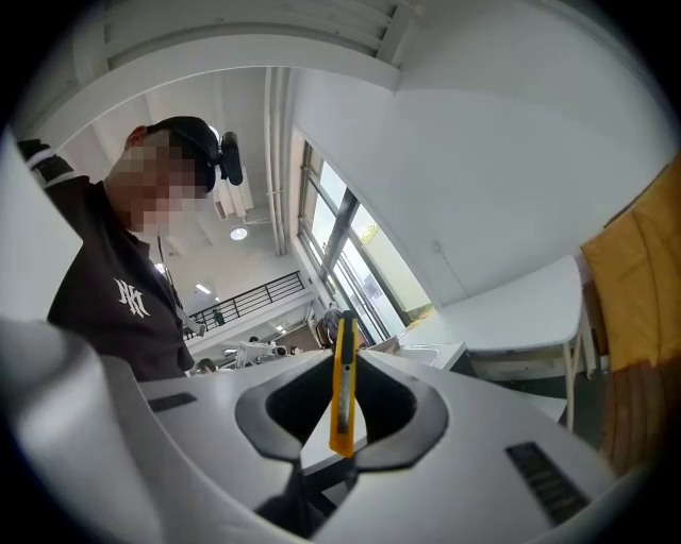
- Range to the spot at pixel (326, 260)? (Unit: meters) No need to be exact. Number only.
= 3.9
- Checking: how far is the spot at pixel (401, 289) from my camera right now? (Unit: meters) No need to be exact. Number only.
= 2.3
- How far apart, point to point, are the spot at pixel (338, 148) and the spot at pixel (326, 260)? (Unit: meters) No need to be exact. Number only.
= 2.6
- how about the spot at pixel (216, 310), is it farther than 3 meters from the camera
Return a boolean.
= True
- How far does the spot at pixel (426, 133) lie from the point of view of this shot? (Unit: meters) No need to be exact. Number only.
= 0.9
